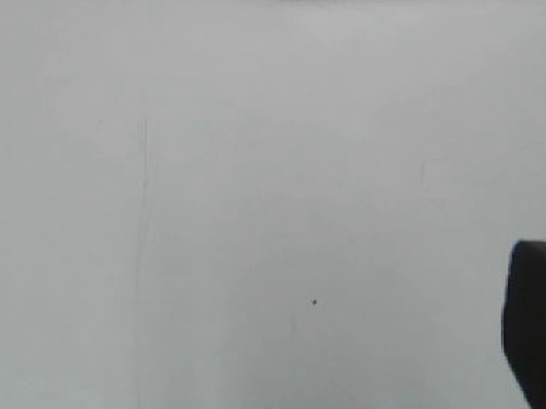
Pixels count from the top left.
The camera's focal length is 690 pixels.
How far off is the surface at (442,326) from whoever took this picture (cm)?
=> Approx. 40.0 cm
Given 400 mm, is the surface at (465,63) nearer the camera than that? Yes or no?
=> No
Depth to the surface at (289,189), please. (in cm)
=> Approx. 44.1 cm
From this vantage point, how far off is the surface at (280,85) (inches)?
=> Approx. 19.0 in
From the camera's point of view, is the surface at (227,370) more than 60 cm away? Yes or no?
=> No
